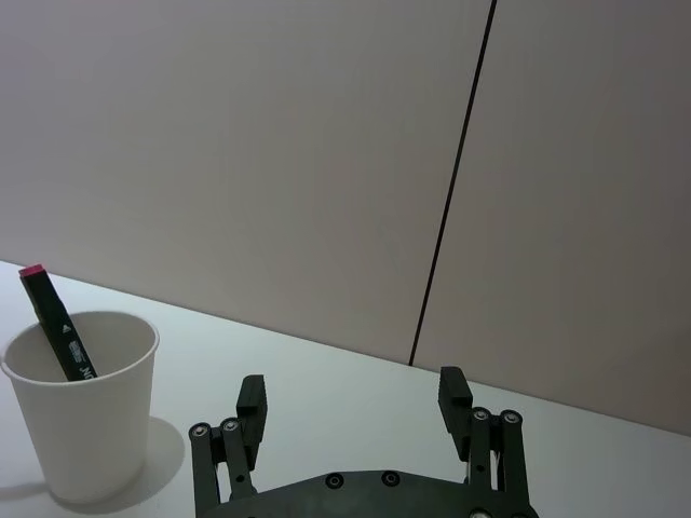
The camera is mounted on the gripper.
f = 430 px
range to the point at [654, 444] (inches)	16.7
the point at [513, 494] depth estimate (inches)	4.3
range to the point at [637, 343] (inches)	16.9
